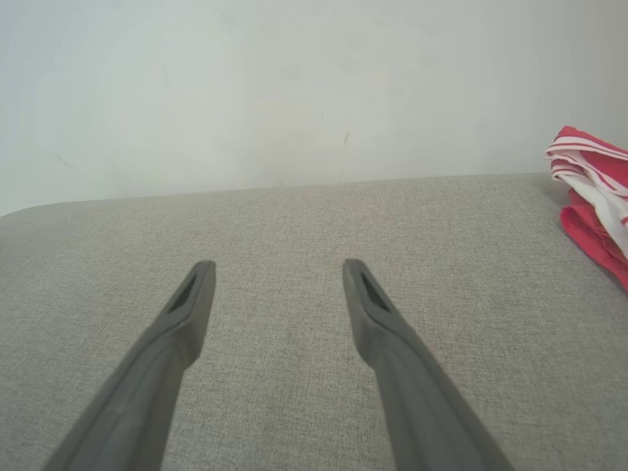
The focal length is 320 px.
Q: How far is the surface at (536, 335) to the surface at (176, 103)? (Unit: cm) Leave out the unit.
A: 51.1
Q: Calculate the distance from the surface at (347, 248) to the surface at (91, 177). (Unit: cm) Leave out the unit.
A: 58.6
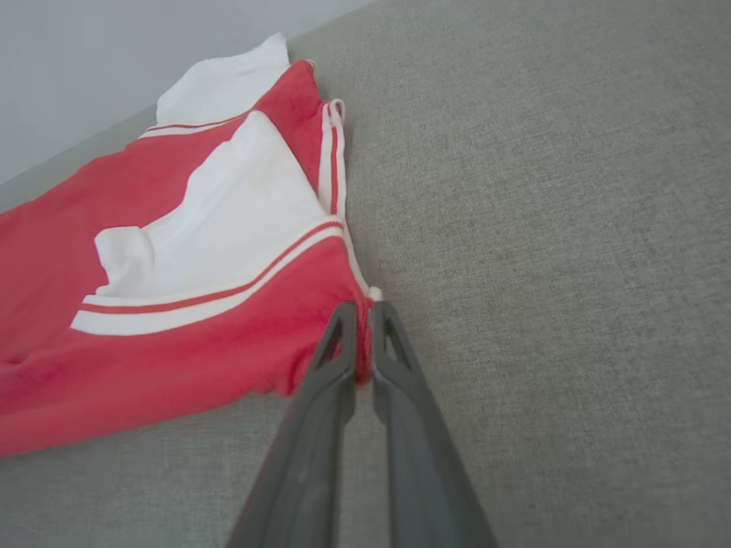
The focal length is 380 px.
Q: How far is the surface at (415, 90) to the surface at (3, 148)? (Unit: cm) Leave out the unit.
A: 70.4
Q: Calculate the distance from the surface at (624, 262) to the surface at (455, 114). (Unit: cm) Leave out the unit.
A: 10.2
